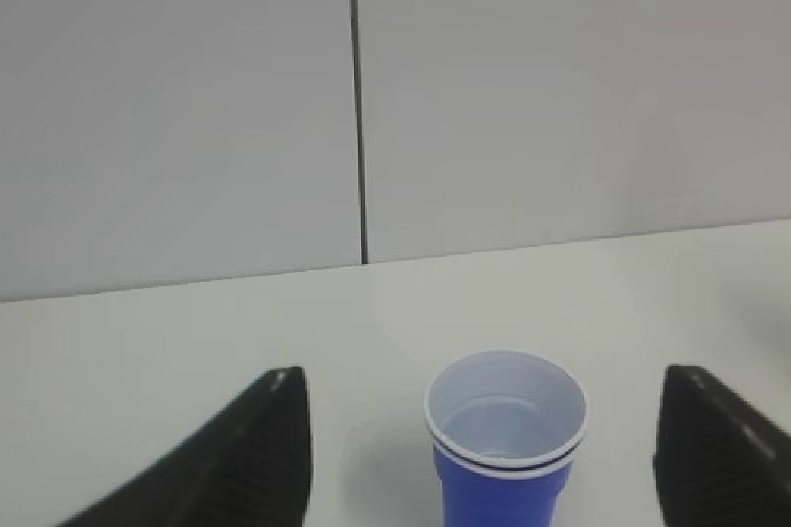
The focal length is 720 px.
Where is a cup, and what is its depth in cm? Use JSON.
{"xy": [504, 482], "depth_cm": 29.1}
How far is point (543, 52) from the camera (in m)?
0.52
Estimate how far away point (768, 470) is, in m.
0.08
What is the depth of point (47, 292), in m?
0.51
